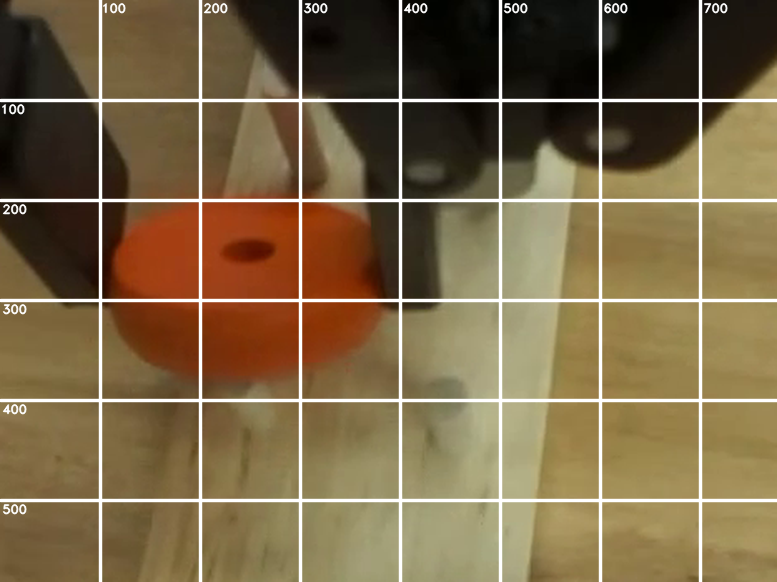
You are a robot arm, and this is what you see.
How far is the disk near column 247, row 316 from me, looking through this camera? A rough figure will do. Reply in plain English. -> It's 155 millimeters away.
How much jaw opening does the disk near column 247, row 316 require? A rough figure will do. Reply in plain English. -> 34 millimeters
